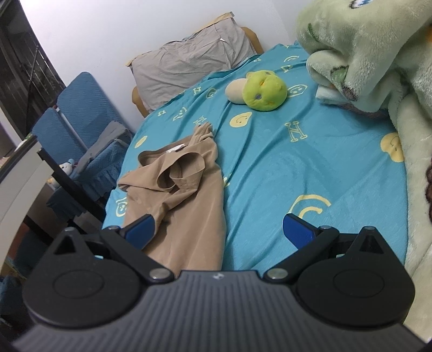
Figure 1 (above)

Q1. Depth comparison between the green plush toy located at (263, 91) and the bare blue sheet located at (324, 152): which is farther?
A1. Measured from the camera, the farther of the green plush toy located at (263, 91) and the bare blue sheet located at (324, 152) is the green plush toy.

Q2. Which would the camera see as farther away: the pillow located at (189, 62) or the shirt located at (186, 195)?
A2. For the pillow located at (189, 62) versus the shirt located at (186, 195), the deeper object is the pillow.

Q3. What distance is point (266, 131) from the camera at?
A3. The distance from the camera to point (266, 131) is 427 millimetres.

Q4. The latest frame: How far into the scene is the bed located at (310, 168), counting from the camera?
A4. The camera sees the bed located at (310, 168) at a depth of 304 millimetres.

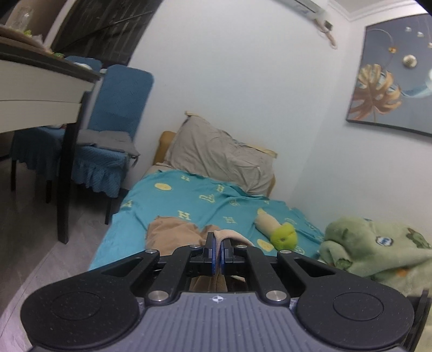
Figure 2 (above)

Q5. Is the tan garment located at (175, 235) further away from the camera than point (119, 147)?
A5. nope

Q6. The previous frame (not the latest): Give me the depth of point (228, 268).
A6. Measured from the camera, point (228, 268) is 232 millimetres away.

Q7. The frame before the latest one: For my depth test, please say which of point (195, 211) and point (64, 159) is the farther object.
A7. When point (195, 211) and point (64, 159) are compared by camera distance, the farther is point (64, 159).

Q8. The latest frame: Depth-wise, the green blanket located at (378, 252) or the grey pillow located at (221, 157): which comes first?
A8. Between the green blanket located at (378, 252) and the grey pillow located at (221, 157), the one that comes first in depth is the green blanket.

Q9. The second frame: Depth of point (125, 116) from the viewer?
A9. The depth at point (125, 116) is 1178 millimetres.

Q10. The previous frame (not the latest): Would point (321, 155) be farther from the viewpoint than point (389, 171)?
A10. yep

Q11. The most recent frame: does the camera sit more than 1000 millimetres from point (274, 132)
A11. yep

